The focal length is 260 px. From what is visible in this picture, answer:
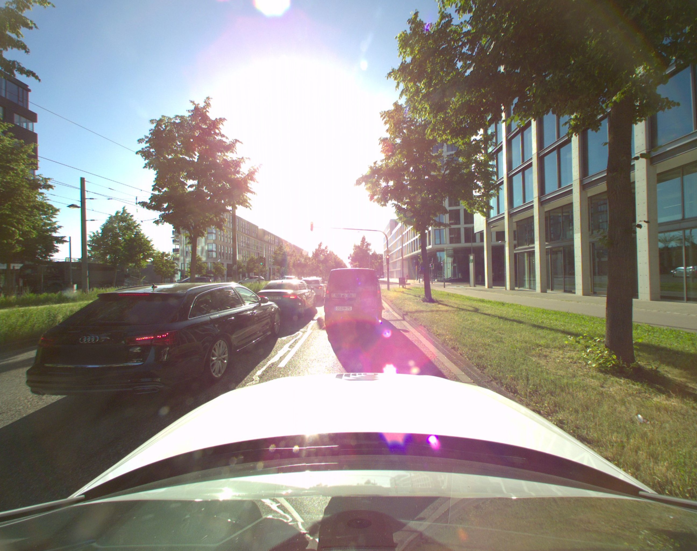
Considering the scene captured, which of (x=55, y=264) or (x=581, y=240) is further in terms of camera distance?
(x=55, y=264)

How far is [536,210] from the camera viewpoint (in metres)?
20.8

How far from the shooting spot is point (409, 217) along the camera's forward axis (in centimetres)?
1306

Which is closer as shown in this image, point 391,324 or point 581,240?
point 391,324

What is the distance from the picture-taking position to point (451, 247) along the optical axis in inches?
1913

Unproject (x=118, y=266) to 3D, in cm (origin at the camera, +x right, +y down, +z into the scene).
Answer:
(-2973, -97, 3307)

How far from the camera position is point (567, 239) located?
20.1m

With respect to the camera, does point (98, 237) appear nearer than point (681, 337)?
No

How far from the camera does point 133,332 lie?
298 centimetres

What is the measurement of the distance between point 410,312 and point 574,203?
15599 mm

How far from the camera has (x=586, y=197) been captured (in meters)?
16.6

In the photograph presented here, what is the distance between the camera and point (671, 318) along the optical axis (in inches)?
326

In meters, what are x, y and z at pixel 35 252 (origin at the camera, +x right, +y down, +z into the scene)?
(-30.68, -2.02, 25.18)

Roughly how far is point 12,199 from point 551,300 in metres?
30.0

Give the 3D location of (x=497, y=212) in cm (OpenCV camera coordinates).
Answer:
(1477, -615, 2669)

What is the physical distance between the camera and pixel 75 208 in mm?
19165

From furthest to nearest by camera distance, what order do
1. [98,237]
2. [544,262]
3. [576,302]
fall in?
[98,237] > [544,262] > [576,302]

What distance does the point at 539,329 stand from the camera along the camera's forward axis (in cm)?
656

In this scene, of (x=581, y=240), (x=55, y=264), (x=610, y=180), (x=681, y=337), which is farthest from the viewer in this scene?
(x=55, y=264)

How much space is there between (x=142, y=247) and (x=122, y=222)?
16.1 m

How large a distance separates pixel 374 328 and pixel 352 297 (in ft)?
3.59

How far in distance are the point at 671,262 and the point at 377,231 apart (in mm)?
17866

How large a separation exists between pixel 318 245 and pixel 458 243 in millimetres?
36015
